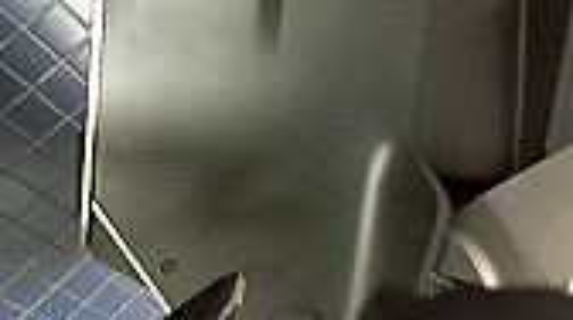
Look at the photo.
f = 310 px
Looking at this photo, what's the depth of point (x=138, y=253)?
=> around 0.179 meters
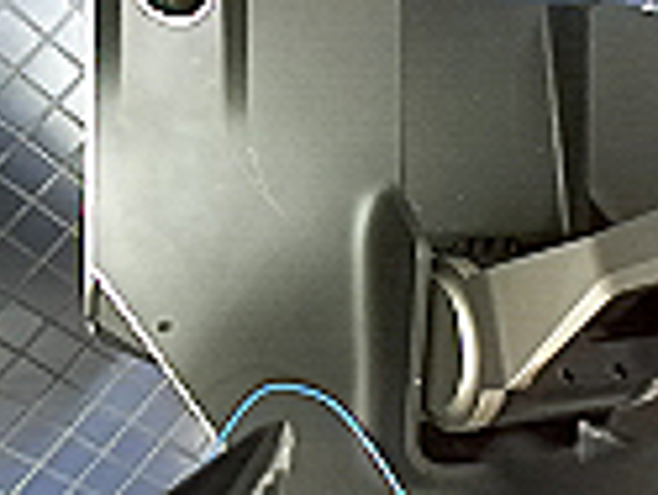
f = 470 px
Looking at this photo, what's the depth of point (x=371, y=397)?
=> around 0.361 meters
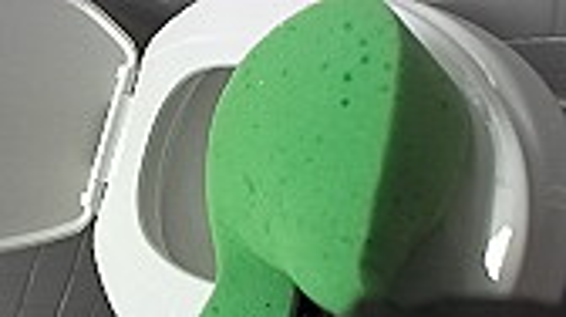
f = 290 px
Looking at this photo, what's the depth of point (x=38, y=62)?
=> around 0.404 meters
